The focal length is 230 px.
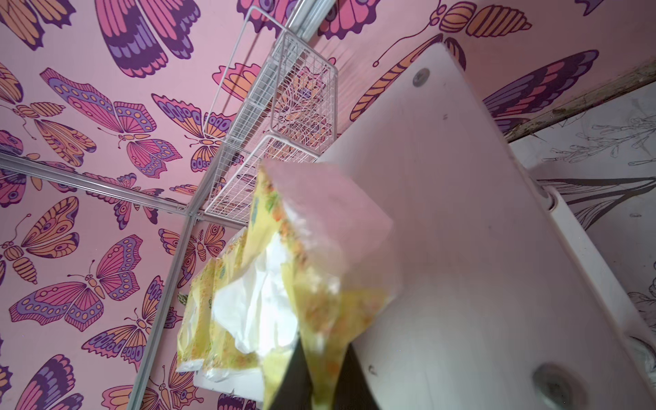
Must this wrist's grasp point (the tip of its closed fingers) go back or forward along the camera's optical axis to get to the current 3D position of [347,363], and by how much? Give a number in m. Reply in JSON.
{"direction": "back", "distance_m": 0.020}

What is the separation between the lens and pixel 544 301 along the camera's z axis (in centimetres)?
8.1

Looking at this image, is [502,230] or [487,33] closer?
[502,230]

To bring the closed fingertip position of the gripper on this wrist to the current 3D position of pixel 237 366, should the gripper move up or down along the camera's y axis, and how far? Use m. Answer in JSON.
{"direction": "down", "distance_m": 0.083}

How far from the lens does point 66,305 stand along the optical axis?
63.6 cm

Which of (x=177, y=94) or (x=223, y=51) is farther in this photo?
(x=177, y=94)

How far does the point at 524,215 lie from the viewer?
92 millimetres

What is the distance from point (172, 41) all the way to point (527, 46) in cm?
51.6

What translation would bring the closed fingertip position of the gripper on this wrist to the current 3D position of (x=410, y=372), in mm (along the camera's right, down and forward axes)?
(42, 27, 17)

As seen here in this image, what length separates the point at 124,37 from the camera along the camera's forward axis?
1.149 ft

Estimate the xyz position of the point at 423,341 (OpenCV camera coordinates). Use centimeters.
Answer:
(4.9, 6.3, 11.1)

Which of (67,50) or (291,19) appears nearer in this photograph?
(291,19)

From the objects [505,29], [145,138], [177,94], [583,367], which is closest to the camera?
[583,367]

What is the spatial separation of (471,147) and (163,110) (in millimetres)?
560

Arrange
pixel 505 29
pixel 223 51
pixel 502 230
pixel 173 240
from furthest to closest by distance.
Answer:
pixel 173 240
pixel 223 51
pixel 505 29
pixel 502 230

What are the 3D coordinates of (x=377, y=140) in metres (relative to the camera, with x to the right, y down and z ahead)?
(0.042, -0.044, 0.179)

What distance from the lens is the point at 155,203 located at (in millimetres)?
811

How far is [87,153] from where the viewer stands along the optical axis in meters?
0.620

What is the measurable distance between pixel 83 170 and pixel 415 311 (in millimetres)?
963

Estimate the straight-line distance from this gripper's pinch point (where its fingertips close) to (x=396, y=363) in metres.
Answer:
0.052

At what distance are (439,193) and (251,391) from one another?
0.250 m

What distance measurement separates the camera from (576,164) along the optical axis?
33.8 cm

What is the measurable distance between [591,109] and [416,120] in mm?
396

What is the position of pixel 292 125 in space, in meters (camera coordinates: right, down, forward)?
(-0.061, -0.148, 0.481)

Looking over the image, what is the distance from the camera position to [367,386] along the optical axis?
0.063 meters

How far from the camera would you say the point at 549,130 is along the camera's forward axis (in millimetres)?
376

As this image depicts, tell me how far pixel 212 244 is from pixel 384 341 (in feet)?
2.993
